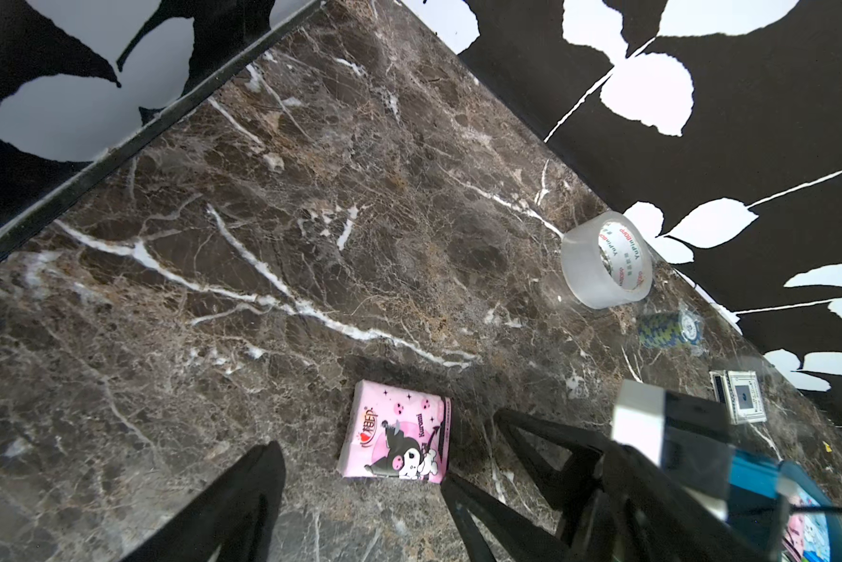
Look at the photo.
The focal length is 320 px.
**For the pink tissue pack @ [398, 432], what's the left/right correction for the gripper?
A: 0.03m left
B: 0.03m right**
A: 0.03m left

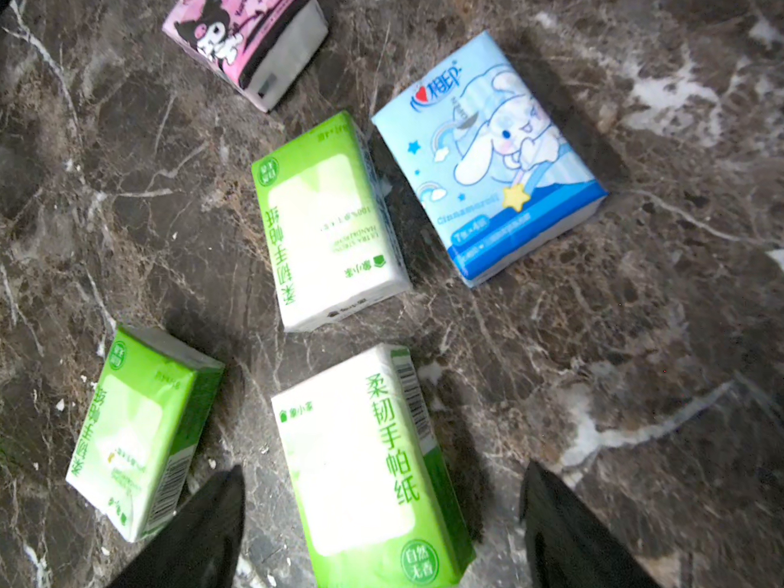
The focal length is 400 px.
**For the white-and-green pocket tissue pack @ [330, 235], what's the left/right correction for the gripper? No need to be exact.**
0.02m left.

